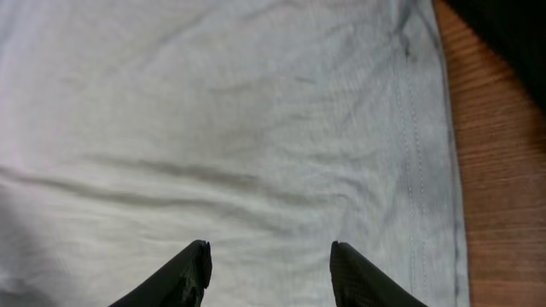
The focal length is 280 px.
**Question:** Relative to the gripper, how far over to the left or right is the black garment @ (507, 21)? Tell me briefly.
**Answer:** Estimate: 10.2 cm to the right.

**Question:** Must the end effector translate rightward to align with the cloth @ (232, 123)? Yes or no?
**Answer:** No

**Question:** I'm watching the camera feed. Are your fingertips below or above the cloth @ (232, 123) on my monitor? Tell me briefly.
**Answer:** In the image, the fingertips are below the cloth @ (232, 123).

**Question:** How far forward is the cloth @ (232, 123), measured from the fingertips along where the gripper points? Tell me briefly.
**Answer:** Approx. 10.6 cm.

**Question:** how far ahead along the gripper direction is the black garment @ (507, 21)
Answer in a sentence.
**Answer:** That'd be 6.0 cm.

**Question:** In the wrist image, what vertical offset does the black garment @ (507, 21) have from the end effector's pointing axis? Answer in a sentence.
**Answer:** That's 7.3 cm up, gripper frame.

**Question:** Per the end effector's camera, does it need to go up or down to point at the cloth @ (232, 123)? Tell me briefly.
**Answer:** Up from the camera's view.

